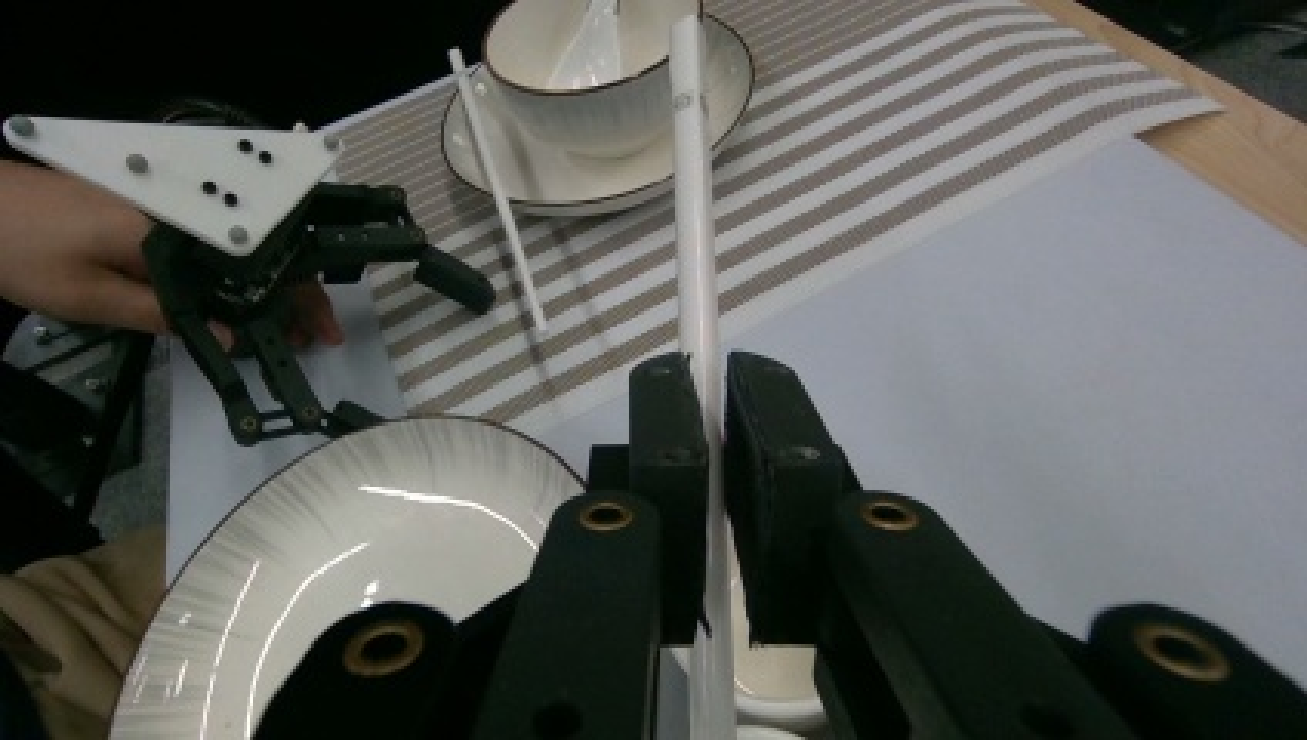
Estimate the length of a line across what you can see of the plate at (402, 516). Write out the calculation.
Actual span ≈ 16.4 cm
Edges: (126, 677), (543, 449)
Span in the image = sqrt((543 - 126)^2 + (677 - 449)^2) = 475 px
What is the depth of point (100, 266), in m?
0.299
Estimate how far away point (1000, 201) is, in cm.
32.1
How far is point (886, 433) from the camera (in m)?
0.268
